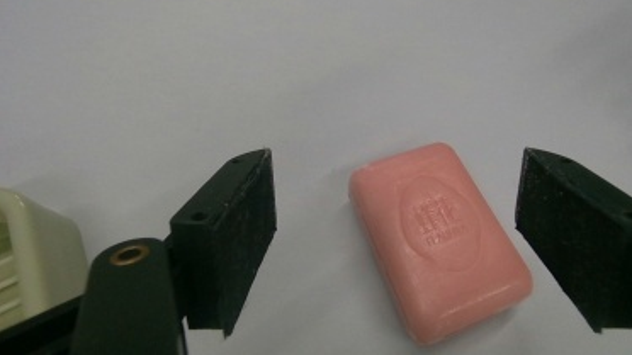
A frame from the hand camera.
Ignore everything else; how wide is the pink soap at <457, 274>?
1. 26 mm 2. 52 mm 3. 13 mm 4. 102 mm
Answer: 2
